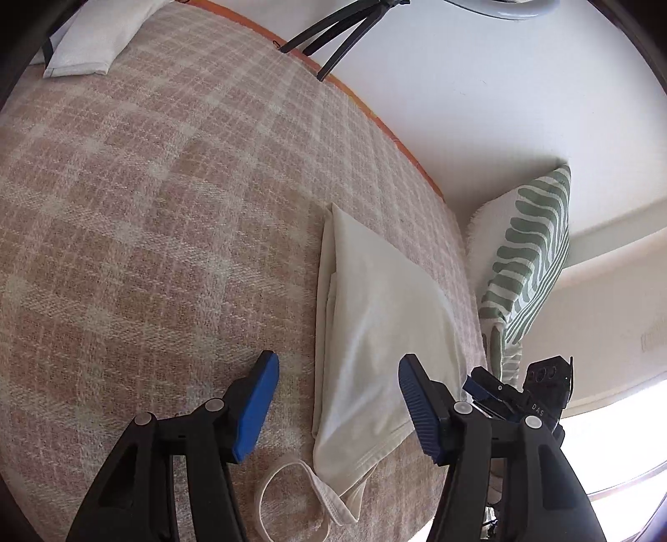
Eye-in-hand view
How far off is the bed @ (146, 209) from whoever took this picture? Roughly 8.8 cm
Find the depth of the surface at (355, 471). Roughly 12.0 cm
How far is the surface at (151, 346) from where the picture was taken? Roughly 7.9 cm
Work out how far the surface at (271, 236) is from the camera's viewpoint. Roughly 14.1 cm
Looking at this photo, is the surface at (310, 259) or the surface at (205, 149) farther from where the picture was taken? The surface at (310, 259)
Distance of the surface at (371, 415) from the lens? Roughly 13.9 cm
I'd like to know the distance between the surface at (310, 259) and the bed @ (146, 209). Roughly 10.1 cm
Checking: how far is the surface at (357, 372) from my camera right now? Roughly 14.1 cm
